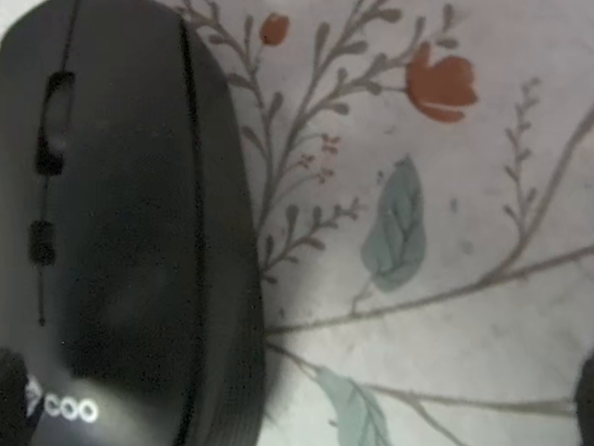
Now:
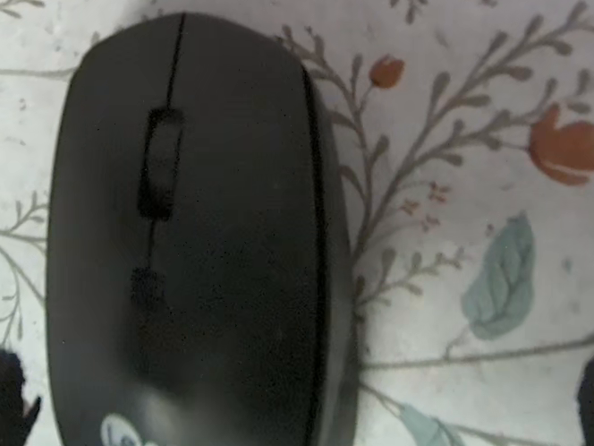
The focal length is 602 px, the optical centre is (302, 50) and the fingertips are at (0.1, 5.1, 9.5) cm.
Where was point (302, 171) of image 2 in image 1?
[179, 118]
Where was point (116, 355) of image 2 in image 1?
[21, 312]
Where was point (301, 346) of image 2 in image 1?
[184, 289]
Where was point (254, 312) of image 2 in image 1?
[138, 257]
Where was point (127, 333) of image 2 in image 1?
[29, 290]
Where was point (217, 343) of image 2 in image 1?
[105, 291]
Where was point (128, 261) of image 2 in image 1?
[27, 219]
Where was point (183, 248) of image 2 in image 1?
[72, 200]
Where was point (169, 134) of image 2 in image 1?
[63, 96]
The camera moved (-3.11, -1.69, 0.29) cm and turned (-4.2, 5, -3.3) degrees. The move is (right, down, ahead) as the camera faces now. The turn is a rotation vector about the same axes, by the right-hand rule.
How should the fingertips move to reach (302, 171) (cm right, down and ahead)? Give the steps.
Match in image 1: (179, 118)
Lens distortion: small
Without the rotation = (179, 118) rotated by (4.2, -5, 3.3) degrees = (121, 66)
Parallax in x = 121 - 302 = -181 px
Pixels from centre = 121 - 302 = -181 px
Depth = (focal length * move right - pixels from centre * move ahead) / parallax = (602 * (-3.11) - (-181) * 0.29) / (-181) = (-1872.22 - (-52.49)) / (-181) = -1819.73 / (-181) = 10.1 cm
Right of the camera = (x - centre x) * depth / focal length = (302 - 302) * 10.1 / 602 = 0.0 cm
Down from the camera = (y - centre y) * depth / focal length = (171 - 50) * 10.1 / 602 = 2.0 cm
From the fingertips = (right, down, depth) - fingertips = (0.0, 2.0, 10.1) - (0.1, 5.1, 9.5) = (-0.1, -3.1, 0.6) cm
Between the fingers? no
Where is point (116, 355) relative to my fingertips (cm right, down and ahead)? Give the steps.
Match in image 1: (21, 312)
Lens distortion: small
Without the rotation = (21, 312) rotated by (4.2, -5, 3.3) degrees = (-51, 254)
Parallax in x = -51 - 116 = -167 px
Pixels from centre = -51 - 302 = -353 px
Depth = (focal length * move right - pixels from centre * move ahead) / parallax = (602 * (-3.11) - (-353) * 0.29) / (-167) = (-1872.22 - (-102.37)) / (-167) = -1769.85 / (-167) = 10.6 cm
Right of the camera: about -3.3 cm
Down from the camera: about 5.0 cm
From the fingertips = (right, down, depth) - fingertips = (-3.3, 5.0, 10.6) - (0.1, 5.1, 9.5) = (-3.4, -0.1, 1.1) cm
Between the fingers? maybe
